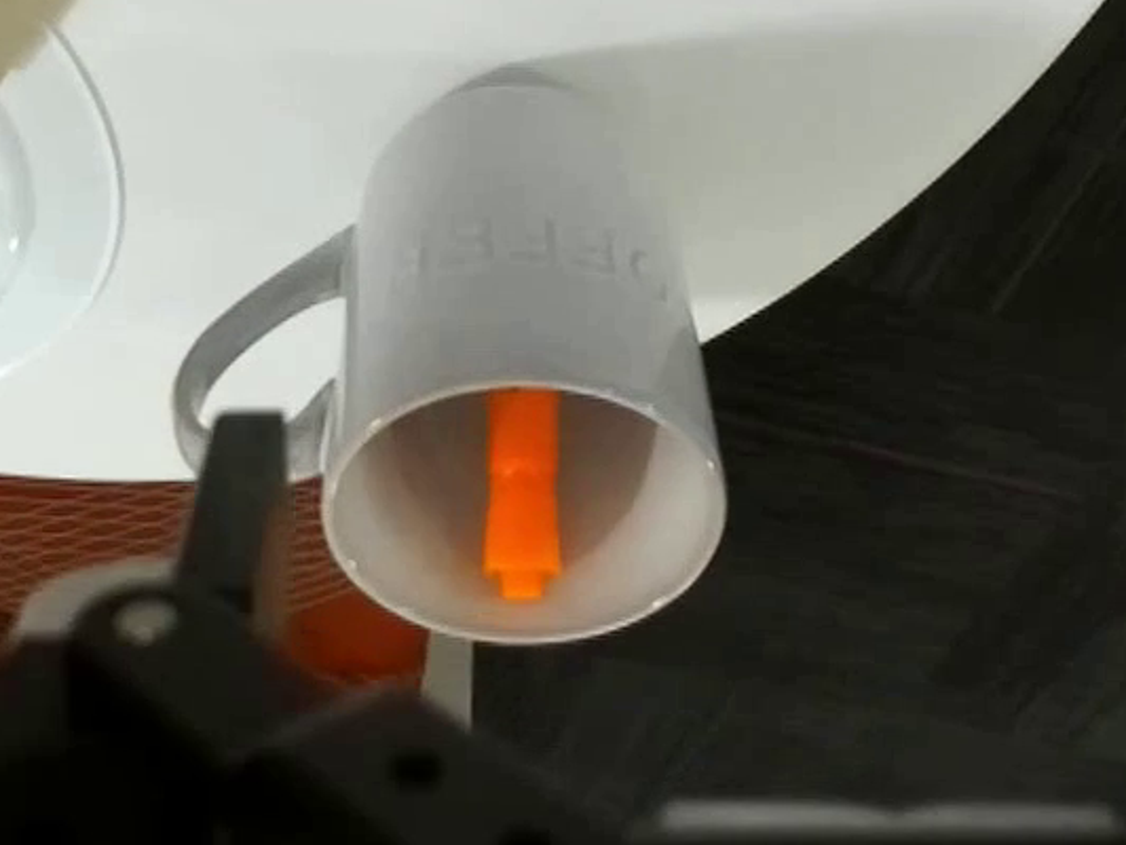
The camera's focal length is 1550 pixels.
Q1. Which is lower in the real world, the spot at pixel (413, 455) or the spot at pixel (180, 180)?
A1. the spot at pixel (180, 180)

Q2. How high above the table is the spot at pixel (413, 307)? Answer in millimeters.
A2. about 94 millimeters

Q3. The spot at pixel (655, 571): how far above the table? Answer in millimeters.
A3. about 102 millimeters

